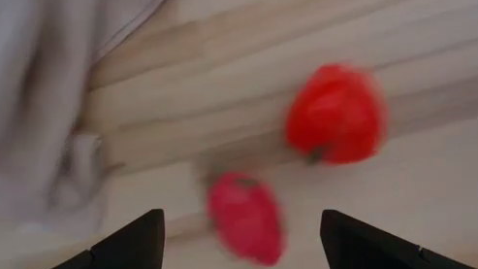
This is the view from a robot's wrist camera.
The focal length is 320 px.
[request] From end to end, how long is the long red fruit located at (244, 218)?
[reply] ~6.6 cm
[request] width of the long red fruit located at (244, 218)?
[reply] ~4.2 cm
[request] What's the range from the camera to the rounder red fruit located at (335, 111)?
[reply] ~17.3 cm
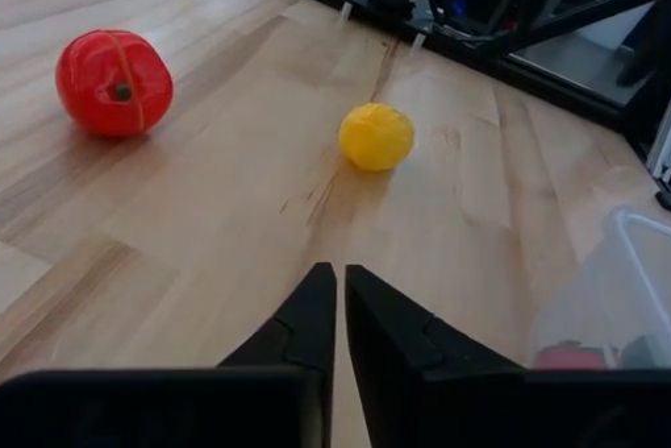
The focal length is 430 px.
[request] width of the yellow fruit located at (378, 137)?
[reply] ~5.1 cm
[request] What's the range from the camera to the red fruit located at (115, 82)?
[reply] ~21.9 cm
